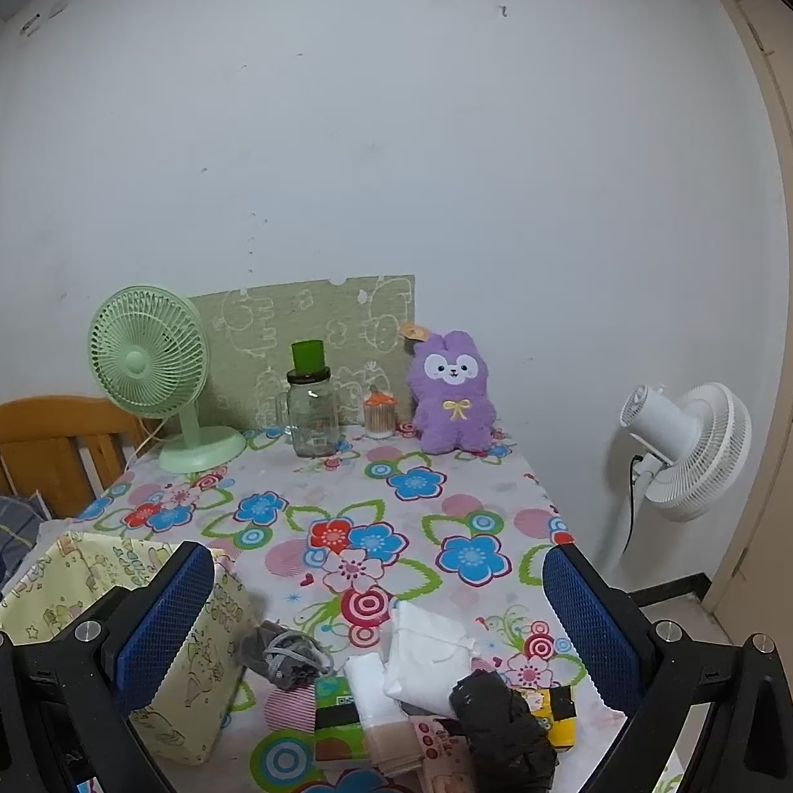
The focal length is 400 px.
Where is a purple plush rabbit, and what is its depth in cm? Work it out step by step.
Pixel: (452, 395)
Edge pixels: (414, 398), (487, 389)
Size in pixels = sqrt((487 - 414)**2 + (398 - 389)**2) = 74 px
True size ~ 12.5 cm
Distance from the camera = focal length * true size / size in pixels = 400 * 12.5 / 74 = 67.6 cm
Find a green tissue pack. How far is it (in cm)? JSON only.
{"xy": [340, 718], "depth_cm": 21.8}
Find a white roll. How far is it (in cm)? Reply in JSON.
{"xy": [372, 690], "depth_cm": 22.3}
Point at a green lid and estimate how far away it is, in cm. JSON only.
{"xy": [308, 357], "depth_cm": 60.8}
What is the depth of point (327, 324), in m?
0.716
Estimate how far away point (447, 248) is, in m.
0.654
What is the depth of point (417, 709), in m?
0.223
